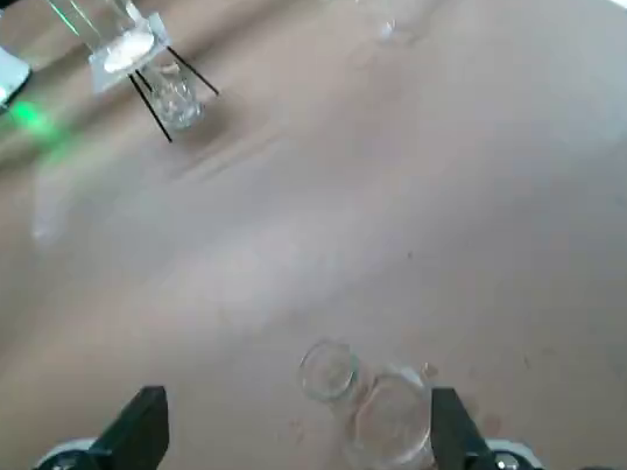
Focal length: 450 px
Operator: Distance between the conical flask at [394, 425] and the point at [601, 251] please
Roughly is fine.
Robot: Approximately 229 mm
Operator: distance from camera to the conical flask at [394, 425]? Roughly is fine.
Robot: Approximately 368 mm
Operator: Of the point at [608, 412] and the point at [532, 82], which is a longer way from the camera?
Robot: The point at [532, 82]
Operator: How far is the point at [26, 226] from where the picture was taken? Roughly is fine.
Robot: Approximately 758 mm
